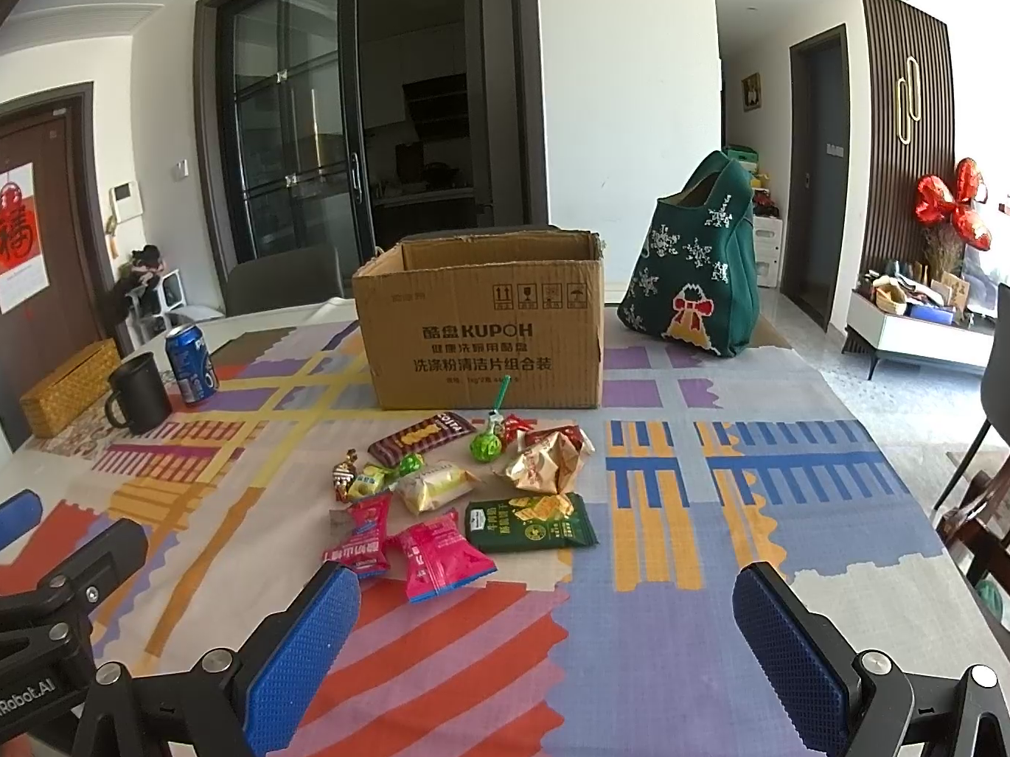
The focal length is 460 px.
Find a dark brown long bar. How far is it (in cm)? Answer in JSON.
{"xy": [419, 435], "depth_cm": 40.3}
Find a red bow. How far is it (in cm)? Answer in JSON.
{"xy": [691, 307], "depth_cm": 50.5}
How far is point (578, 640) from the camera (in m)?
0.239
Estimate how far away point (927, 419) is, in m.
1.652
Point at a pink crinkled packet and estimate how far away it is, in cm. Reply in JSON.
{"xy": [439, 559], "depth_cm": 26.1}
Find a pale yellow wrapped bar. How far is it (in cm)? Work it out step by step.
Position in the image: (434, 486)
Opposite edges: (402, 501), (472, 472)
Span in pixels = sqrt((472 - 402)^2 + (501 - 472)^2) = 76 px
Real span ≈ 5.7 cm
Distance = focal length * real span / span in pixels = 460 * 5.7 / 76 = 34.5 cm
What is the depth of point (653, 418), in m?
0.427
